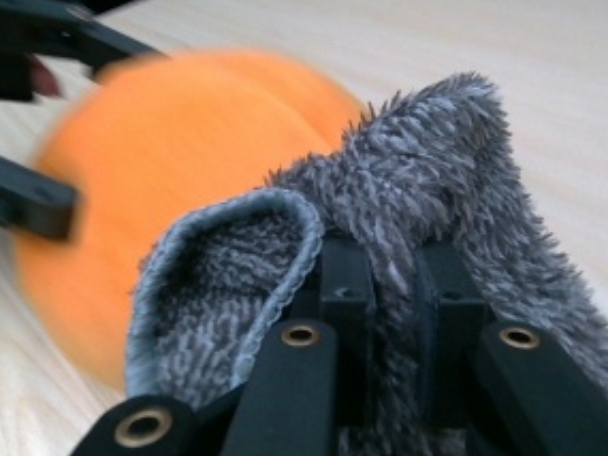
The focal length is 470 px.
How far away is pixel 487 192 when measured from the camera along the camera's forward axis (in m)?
0.103

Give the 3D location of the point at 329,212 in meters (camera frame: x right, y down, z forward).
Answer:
(0.005, -0.003, 0.095)

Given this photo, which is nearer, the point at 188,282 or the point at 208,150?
the point at 188,282

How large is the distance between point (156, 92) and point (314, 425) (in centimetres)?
11.5

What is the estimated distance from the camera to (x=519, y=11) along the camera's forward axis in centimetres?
35.3

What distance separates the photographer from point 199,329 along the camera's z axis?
0.095m

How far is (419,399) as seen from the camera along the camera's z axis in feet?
0.262

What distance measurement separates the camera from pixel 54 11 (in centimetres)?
17.4

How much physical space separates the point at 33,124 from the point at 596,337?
1.242 feet

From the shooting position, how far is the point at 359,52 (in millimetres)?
347

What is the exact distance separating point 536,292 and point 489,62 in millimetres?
247

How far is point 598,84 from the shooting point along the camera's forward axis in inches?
10.37

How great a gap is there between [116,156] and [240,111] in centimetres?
3.6

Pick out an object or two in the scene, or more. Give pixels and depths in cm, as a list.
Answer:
- cloth (440,154): 9.5 cm
- ball (173,154): 12.3 cm

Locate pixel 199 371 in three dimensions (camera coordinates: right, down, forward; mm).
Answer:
(-20, 28, 91)

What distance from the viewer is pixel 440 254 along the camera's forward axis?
0.085 metres

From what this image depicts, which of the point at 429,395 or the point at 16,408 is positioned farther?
the point at 16,408

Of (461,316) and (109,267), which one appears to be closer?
(461,316)
